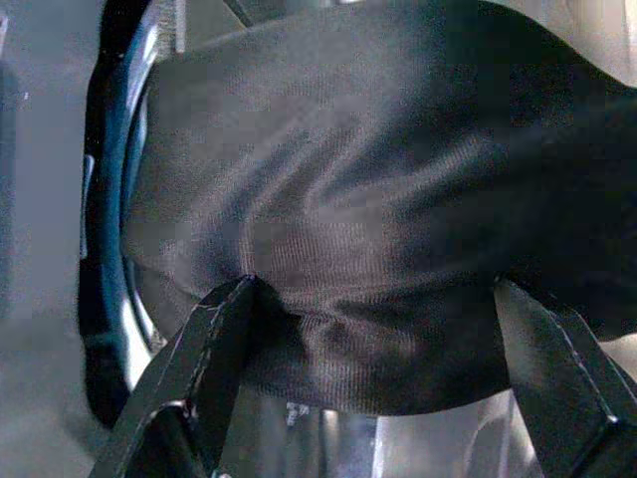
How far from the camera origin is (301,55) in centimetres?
11.1

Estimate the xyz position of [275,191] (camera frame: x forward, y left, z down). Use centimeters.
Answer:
(10.4, 1.2, -1.2)

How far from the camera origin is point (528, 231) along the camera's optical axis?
0.100m

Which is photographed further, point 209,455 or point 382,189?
point 382,189

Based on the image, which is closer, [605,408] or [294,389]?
[605,408]

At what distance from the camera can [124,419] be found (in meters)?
0.065

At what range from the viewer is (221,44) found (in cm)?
13.2

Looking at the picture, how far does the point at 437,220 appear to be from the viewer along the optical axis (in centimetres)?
9.3

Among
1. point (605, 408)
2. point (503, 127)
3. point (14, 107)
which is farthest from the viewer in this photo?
point (14, 107)

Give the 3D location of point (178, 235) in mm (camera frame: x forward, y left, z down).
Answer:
(117, 42, -1)

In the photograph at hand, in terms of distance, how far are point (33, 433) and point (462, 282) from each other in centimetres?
27.9

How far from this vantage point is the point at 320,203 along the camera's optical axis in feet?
0.324

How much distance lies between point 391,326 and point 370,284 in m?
0.012

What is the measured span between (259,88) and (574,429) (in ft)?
0.356

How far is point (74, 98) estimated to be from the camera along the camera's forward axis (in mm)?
277

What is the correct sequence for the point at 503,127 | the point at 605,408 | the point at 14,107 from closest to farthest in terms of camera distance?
the point at 605,408, the point at 503,127, the point at 14,107

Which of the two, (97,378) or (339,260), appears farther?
(97,378)

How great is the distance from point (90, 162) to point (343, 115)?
26.1 cm

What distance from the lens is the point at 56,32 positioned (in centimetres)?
25.6

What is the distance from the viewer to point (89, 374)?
11.30 inches

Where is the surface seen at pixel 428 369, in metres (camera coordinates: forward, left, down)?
(0.101, -0.027, 0.033)

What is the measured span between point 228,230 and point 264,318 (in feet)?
0.084

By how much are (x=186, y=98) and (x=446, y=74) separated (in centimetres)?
8.5
